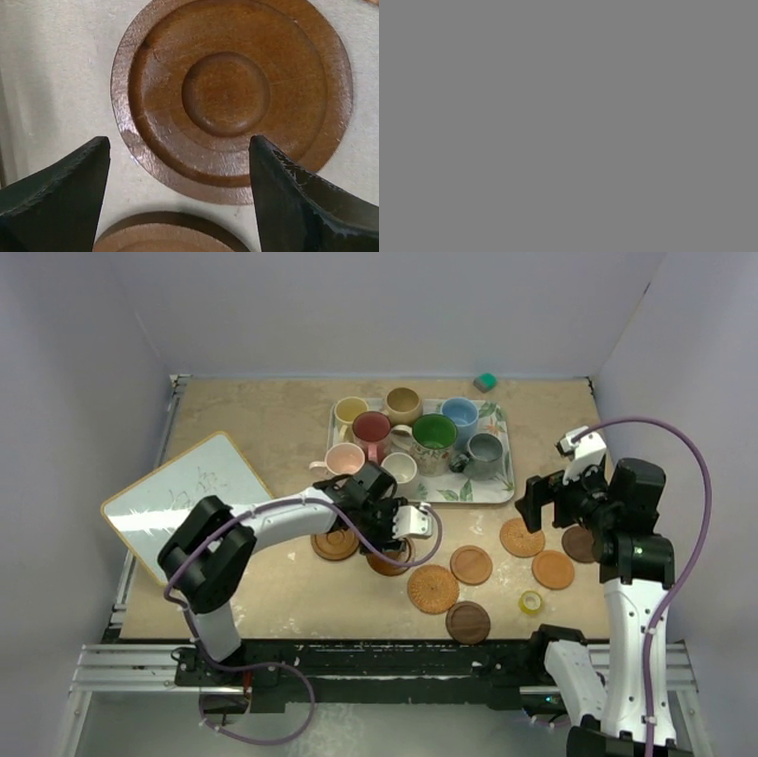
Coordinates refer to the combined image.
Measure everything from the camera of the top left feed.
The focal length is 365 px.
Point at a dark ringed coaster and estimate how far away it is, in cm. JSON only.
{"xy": [231, 86], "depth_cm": 17.1}
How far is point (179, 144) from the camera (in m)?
0.18
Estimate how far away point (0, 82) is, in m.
0.19
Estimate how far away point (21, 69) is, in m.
0.19
